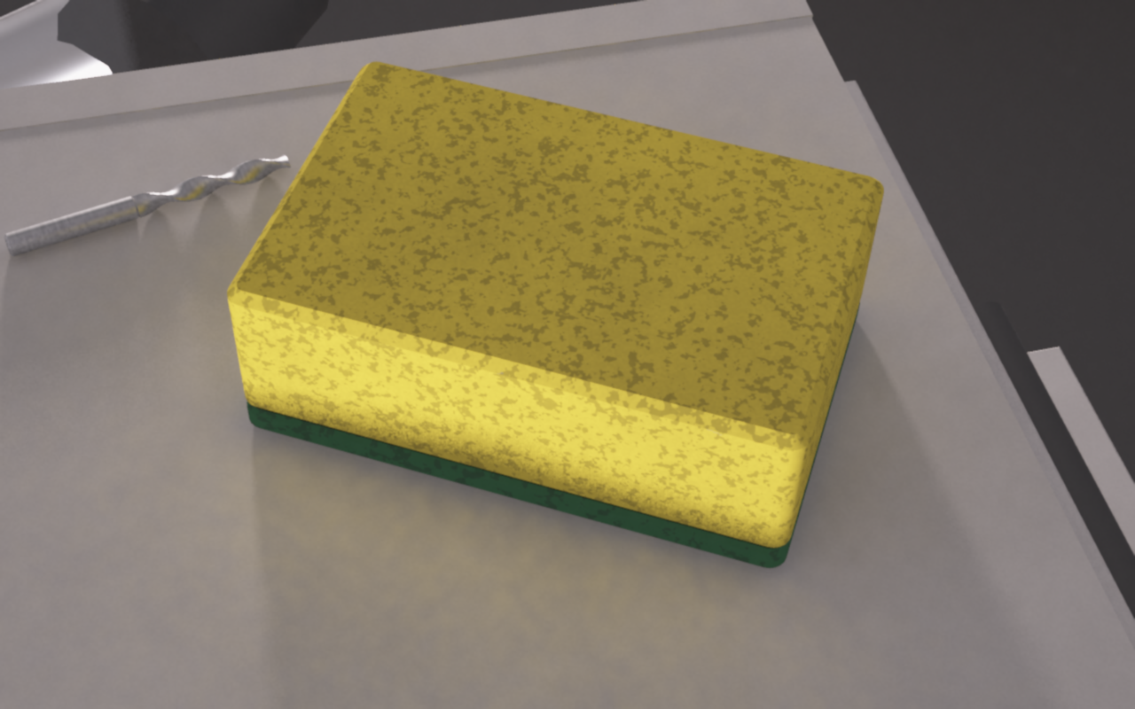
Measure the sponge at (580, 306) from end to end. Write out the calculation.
Physical span ≈ 11.2 cm
Edge pixels: (269, 220), (838, 377)
Apparent span = sqrt((838 - 269)^2 + (377 - 220)^2) = 590 px
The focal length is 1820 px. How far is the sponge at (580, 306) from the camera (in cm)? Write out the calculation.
Distance from the camera = focal length * physical span / apparent span = 1820 * 11.2 / 590 = 34.5 cm
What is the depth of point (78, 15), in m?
0.562
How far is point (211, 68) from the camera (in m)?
0.438
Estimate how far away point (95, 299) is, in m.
0.390
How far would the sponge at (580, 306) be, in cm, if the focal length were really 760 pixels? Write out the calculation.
Distance from the camera = focal length * physical span / apparent span = 760 * 11.2 / 590 = 14.4 cm
